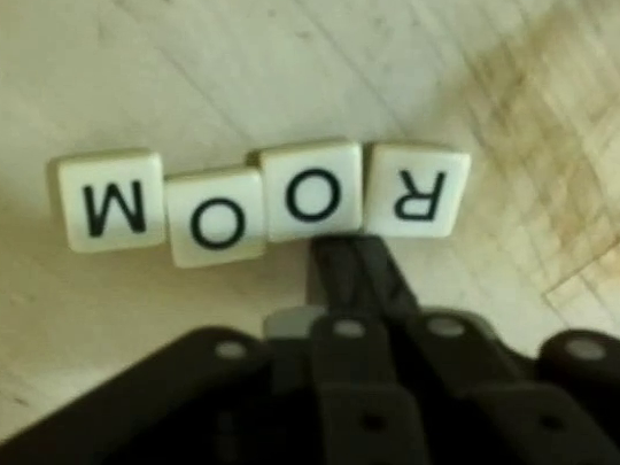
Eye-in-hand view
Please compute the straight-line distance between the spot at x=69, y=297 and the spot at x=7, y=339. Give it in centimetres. roughly 1.6 cm
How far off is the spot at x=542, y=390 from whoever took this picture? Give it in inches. roughly 4.3 in
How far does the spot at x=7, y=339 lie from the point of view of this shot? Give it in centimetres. roughly 16.7 cm
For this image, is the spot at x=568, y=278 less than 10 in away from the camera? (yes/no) yes
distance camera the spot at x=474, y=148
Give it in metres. roughly 0.170 m
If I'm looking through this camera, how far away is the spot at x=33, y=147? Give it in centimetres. roughly 14.8 cm
